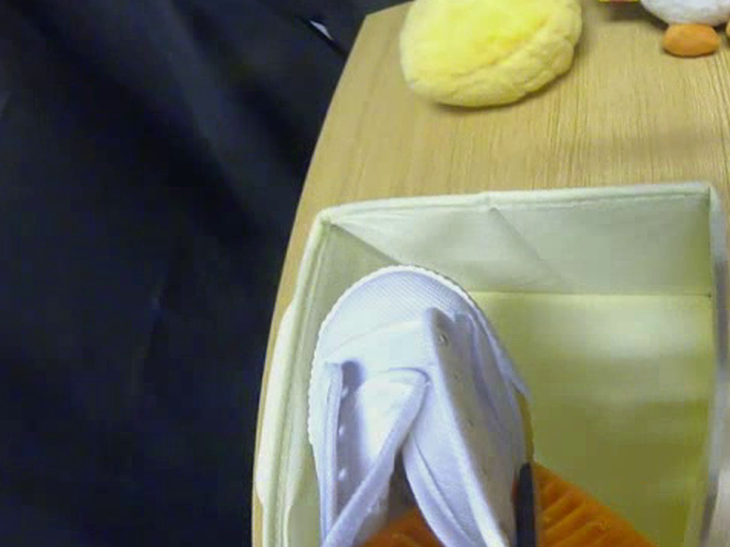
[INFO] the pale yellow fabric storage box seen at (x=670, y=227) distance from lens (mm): 179
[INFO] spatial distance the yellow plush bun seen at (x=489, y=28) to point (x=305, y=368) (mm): 309
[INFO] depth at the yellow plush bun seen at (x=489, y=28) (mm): 338
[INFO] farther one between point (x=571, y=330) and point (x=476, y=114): point (x=476, y=114)
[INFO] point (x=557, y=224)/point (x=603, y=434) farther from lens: point (x=603, y=434)
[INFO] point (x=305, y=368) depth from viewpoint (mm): 249
